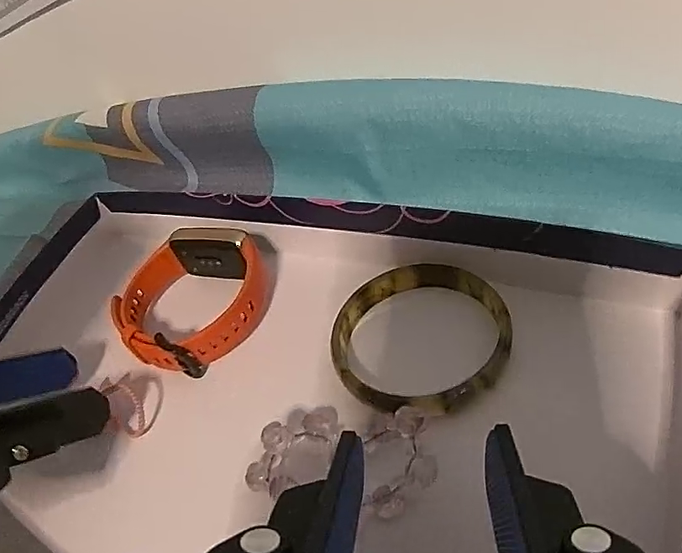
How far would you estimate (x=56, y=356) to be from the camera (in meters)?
0.188

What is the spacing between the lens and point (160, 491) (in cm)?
16.2

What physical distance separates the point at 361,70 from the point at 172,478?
0.206 metres

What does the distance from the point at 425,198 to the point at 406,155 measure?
2.4 cm

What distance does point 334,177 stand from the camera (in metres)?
0.275

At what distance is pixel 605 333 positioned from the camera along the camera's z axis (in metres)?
0.158

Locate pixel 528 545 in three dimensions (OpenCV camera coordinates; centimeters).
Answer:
(3.0, 4.5, 7.3)

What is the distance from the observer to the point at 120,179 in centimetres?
37.1

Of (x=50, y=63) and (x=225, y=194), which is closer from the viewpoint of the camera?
(x=225, y=194)

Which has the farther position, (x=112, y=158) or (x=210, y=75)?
(x=112, y=158)

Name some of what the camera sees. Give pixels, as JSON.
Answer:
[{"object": "clear bead bracelet", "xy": [321, 421]}]

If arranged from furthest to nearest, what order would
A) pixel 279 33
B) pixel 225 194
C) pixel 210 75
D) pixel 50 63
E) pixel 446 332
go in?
pixel 50 63, pixel 210 75, pixel 279 33, pixel 225 194, pixel 446 332

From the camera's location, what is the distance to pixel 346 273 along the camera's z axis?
0.207 meters

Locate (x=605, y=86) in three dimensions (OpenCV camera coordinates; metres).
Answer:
(0.113, -0.087, 0.194)

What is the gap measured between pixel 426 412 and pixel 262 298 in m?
0.084

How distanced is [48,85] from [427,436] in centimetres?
41.6

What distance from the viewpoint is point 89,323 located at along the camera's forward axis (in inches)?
9.27

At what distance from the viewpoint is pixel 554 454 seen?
0.444 feet
